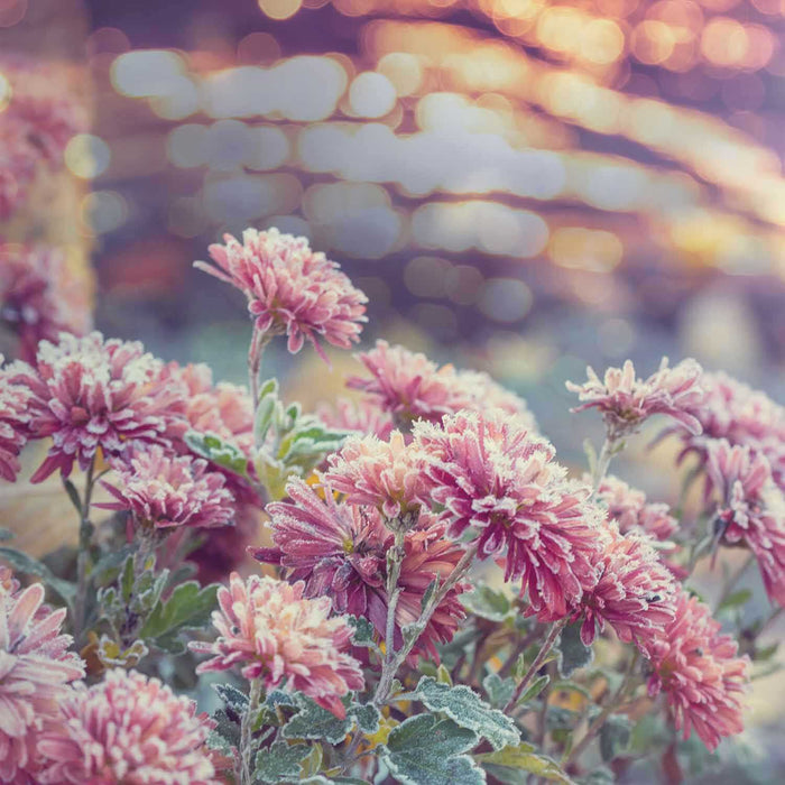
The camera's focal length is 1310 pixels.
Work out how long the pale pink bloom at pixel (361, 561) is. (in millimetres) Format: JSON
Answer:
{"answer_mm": 52}
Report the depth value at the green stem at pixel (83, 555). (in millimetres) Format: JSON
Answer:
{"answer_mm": 379}
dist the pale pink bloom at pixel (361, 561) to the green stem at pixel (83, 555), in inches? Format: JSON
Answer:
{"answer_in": 4.4}
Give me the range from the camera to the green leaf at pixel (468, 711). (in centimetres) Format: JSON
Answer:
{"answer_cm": 30.3}
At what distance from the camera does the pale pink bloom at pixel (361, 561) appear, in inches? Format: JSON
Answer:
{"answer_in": 11.9}
